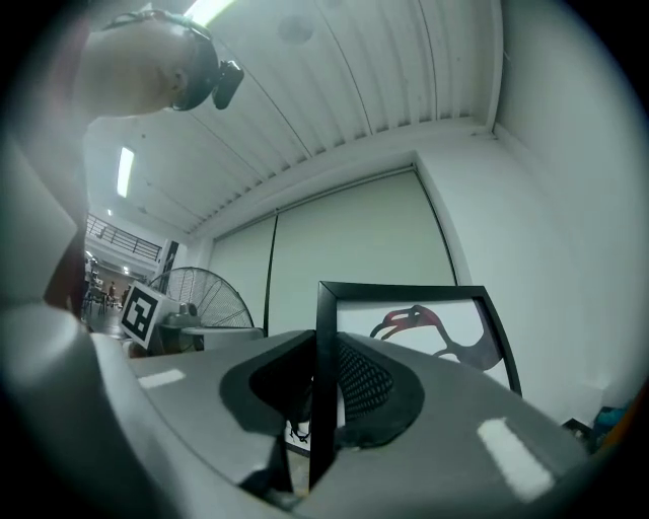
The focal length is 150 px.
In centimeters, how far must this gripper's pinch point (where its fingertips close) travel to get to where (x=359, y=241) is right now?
128.3

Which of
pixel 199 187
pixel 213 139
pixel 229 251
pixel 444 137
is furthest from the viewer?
pixel 229 251

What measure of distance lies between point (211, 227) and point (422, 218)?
10.557 feet

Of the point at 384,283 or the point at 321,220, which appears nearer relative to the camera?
the point at 384,283

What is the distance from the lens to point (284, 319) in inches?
55.97

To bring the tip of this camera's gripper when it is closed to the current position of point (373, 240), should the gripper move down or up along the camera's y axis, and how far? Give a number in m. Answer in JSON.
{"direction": "up", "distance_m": 0.205}

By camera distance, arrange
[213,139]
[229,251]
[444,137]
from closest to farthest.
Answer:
[444,137], [213,139], [229,251]

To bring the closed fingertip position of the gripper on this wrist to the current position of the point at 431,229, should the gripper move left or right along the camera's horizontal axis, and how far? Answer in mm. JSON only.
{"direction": "right", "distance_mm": 856}

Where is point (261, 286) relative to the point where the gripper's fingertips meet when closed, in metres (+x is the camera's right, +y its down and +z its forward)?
(-0.761, 0.277, 1.607)

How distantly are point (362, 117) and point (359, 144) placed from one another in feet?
0.91

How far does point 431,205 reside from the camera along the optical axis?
44.87 inches

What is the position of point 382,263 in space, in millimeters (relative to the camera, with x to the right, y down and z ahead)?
(453, 37, 1185)

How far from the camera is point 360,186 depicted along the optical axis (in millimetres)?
1541

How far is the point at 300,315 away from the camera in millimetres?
1358

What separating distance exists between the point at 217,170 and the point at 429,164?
2.41 m

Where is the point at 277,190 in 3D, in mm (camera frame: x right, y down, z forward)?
(-610, -855, 1775)

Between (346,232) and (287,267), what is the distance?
2.364ft

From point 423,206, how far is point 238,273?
7.725 ft

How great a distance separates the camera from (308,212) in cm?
175.1

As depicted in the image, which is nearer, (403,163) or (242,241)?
(403,163)

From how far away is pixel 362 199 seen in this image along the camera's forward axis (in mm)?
1475

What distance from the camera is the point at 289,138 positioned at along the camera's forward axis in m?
1.35

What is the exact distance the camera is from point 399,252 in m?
1.15

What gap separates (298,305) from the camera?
1403 mm

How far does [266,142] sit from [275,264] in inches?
54.00

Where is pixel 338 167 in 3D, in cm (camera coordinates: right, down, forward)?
(12.3, -93.5, 144.3)

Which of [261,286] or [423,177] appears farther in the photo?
[261,286]
